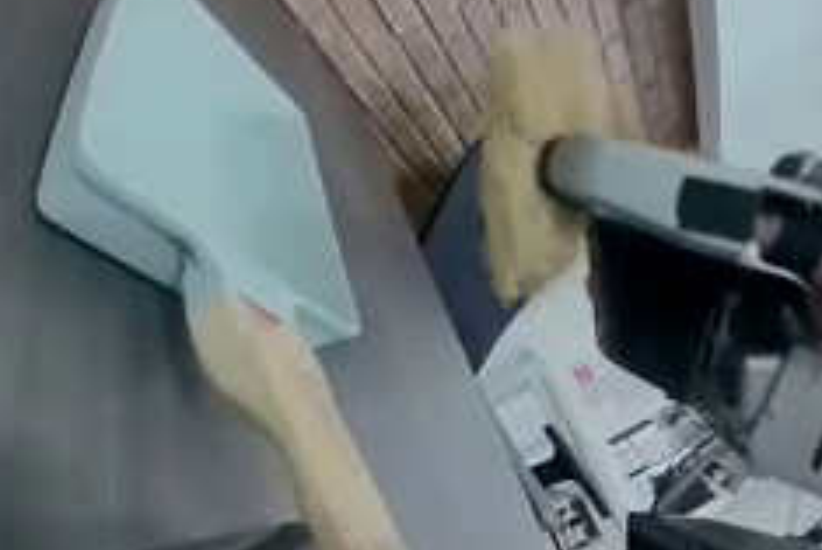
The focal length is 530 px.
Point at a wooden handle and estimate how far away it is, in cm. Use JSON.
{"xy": [257, 359], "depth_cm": 15.0}
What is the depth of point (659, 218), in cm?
16.5
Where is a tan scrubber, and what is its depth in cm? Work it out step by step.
Location: (550, 89)
Edges: (535, 291), (557, 33)
Apparent size = √((557 - 535)² + (291 - 33)²) = 259 px
Physical size ≈ 9.6 cm
Distance from the camera = focal length × physical size / apparent size = 530 × 9.6 / 259 = 19.6 cm
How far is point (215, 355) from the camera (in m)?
0.155
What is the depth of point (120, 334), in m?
0.159
